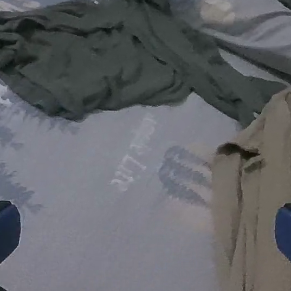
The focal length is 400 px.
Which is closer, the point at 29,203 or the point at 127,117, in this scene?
the point at 29,203

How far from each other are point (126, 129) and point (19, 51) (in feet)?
0.58

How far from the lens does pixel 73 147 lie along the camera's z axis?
17.02 inches

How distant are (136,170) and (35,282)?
0.604 feet

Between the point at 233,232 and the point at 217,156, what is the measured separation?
12.7 cm

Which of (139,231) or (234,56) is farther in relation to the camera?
(234,56)

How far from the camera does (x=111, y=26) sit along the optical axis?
694 mm

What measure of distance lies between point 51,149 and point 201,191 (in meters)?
0.18

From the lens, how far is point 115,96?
0.54 metres

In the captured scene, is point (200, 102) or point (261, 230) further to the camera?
point (200, 102)

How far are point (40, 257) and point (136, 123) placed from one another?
0.797 ft

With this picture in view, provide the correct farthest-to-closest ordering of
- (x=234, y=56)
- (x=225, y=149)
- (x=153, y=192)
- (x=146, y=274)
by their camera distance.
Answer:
(x=234, y=56) > (x=225, y=149) > (x=153, y=192) > (x=146, y=274)

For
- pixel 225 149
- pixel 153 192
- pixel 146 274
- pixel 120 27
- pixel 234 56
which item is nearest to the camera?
pixel 146 274

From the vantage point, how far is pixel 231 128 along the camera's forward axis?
62.1 cm

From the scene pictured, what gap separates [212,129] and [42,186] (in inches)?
11.74

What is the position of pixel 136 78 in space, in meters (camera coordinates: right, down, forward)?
(-0.013, -0.101, 0.609)

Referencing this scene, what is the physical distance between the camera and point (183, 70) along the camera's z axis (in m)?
0.69

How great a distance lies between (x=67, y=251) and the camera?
0.34 meters

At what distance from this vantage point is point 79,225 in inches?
14.32

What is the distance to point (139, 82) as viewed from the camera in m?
0.60

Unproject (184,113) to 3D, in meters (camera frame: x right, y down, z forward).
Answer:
(0.057, -0.047, 0.592)

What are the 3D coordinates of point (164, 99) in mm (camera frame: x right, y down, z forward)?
(27, -68, 600)

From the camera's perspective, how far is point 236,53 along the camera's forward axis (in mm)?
895
